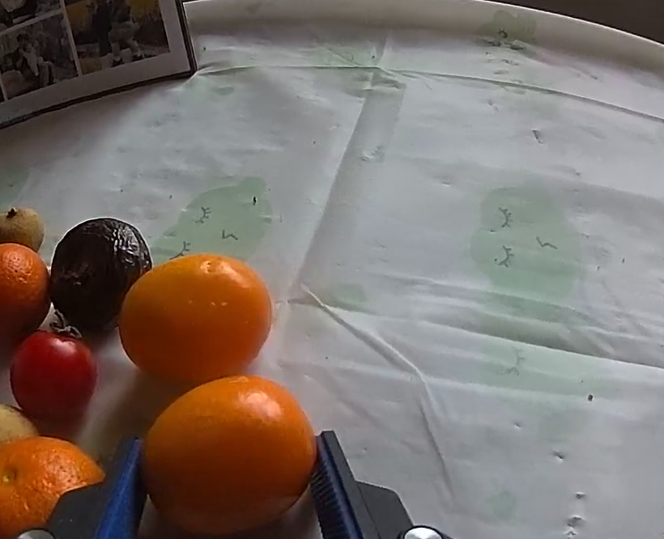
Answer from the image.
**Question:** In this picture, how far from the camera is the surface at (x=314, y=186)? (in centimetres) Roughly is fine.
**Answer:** About 21 cm from the camera.

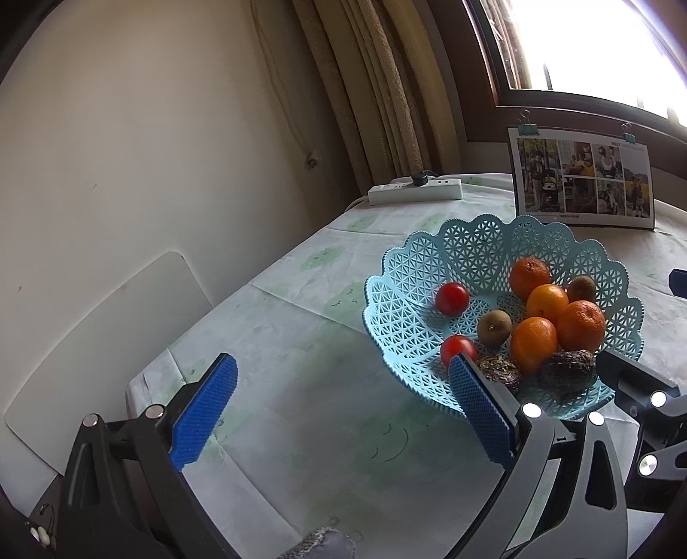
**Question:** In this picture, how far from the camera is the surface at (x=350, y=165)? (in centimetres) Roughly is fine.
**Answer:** About 86 cm from the camera.

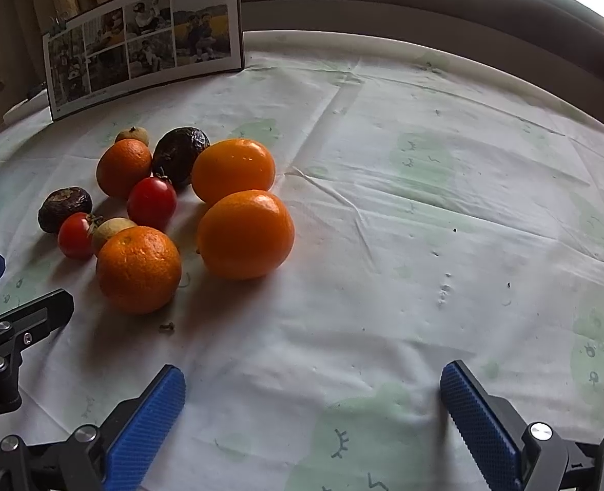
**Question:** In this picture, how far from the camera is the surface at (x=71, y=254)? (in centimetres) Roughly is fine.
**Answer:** About 14 cm from the camera.

